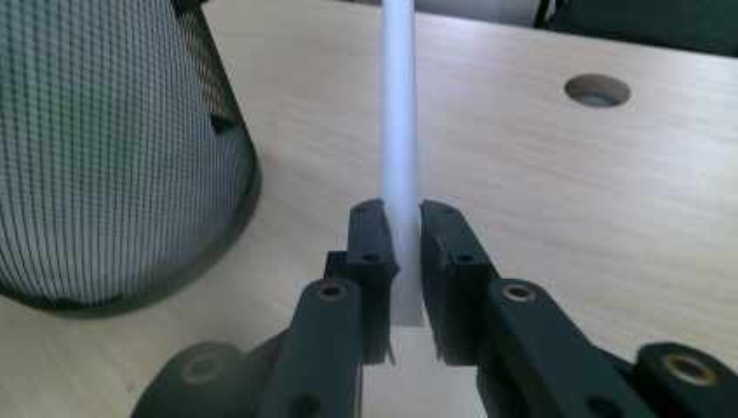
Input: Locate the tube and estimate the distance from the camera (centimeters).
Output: column 401, row 148, 11.8 centimeters
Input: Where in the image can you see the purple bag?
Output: There isn't a purple bag in this view.
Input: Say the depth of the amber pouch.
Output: There isn't an amber pouch in this view.
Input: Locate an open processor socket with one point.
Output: This image doesn't seem to have an open processor socket in it.
